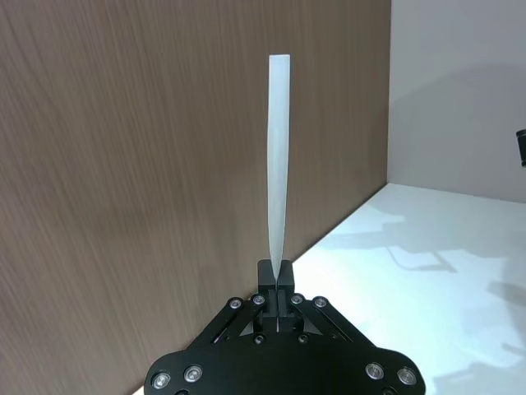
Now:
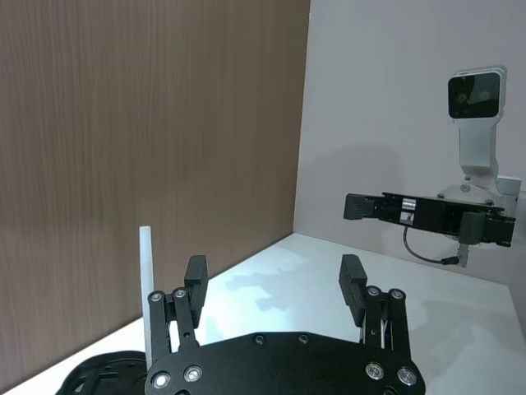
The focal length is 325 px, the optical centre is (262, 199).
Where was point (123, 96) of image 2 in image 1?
[195, 63]
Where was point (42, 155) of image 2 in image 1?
[124, 152]
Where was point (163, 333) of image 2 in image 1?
on the gripper
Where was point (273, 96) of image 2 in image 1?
[357, 25]
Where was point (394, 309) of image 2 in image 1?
on the gripper
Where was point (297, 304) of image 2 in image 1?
[414, 272]
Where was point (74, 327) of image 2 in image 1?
[187, 318]
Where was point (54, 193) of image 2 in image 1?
[144, 191]
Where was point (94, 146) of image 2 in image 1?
[174, 130]
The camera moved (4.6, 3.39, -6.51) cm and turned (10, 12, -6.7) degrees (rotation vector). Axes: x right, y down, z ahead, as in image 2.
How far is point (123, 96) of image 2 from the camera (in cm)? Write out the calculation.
In image 1: (195, 63)
Lens distortion: small
Corrected for the turn = (195, 63) rotated by (-10, -12, 6.7) degrees = (140, 109)
Parallax in x = 140 - 123 = 17 px
Pixels from centre = 140 - 262 = -122 px
Depth = (focal length * move right - pixels from centre * move ahead) / parallax = (325 * 4.6 - (-122) * (-6.51)) / 17 = (1495 - 794.22) / 17 = 700.78 / 17 = 41.2 cm
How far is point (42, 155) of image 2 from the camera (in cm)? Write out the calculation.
In image 1: (124, 152)
Lens distortion: small
Corrected for the turn = (124, 152) rotated by (-10, -12, 6.7) degrees = (42, 185)
Parallax in y = 185 - 155 = 30 px
Pixels from centre = 185 - 199 = -14 px
Depth = (focal length * move down - pixels from centre * move ahead) / parallax = (325 * 3.39 - (-14) * (-6.51)) / 30 = (1101.75 - 91.14) / 30 = 1010.61 / 30 = 33.7 cm
